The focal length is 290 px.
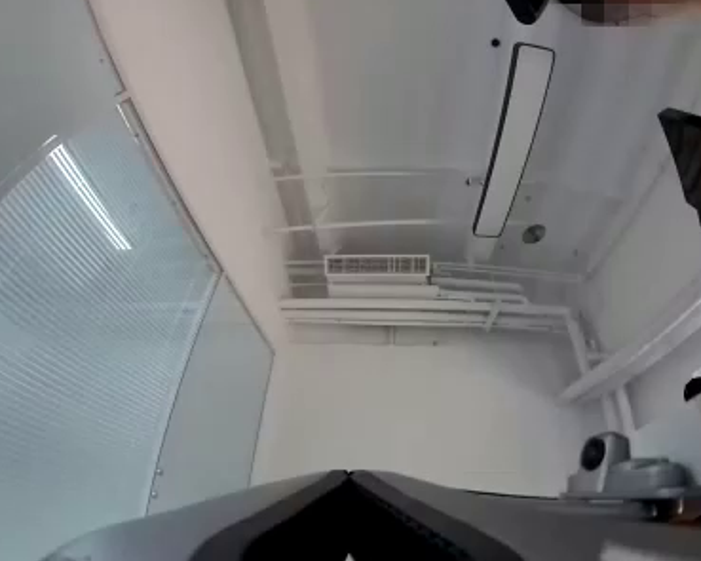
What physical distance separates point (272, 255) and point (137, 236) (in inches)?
63.62

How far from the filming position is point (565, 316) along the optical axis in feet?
8.361

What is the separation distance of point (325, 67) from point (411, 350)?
8.575ft

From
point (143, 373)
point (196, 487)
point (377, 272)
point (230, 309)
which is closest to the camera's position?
point (143, 373)

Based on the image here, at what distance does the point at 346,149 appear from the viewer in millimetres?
2328

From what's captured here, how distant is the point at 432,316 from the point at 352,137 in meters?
1.805

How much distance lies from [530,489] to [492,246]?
2359 millimetres

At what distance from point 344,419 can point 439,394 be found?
3.114 feet

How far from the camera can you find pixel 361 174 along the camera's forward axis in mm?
2397

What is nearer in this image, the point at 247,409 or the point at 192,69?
the point at 192,69

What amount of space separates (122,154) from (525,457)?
138.68 inches

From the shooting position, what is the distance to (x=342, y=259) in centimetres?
258.3

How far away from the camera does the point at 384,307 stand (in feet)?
9.152

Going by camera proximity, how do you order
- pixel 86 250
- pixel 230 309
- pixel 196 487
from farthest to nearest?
pixel 230 309 → pixel 196 487 → pixel 86 250

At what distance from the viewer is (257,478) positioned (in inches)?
80.94

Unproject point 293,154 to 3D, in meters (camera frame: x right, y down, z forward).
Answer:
(-0.484, -1.100, 2.407)

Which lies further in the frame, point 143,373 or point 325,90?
point 325,90

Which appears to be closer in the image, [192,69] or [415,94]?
[192,69]

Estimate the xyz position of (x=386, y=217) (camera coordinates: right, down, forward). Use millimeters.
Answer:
(352, -616, 2795)

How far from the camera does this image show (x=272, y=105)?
209.4 cm

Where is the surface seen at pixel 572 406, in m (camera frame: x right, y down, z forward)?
(2.331, 1.224, 2.372)

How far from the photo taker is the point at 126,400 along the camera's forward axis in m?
0.930

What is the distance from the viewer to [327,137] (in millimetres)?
2256
